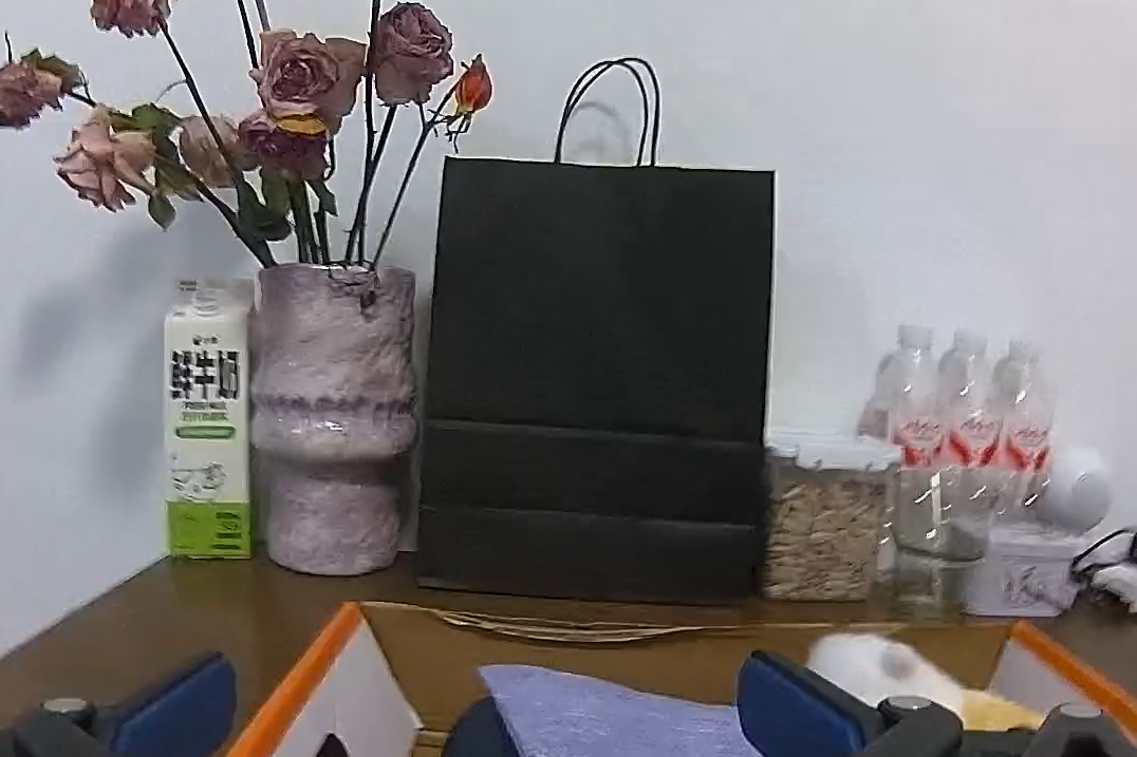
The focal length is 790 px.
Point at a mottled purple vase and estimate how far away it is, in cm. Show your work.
Location: (333, 334)
Edge pixels: (334, 267), (334, 574)
Apparent size = 574 - 267 = 307 px
Physical size ≈ 23.7 cm
Distance from the camera = focal length * physical size / apparent size = 790 * 23.7 / 307 = 61.0 cm
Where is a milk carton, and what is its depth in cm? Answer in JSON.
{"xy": [209, 362], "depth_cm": 61.1}
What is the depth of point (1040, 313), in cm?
61.6
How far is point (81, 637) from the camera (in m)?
0.451
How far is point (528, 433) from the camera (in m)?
0.579
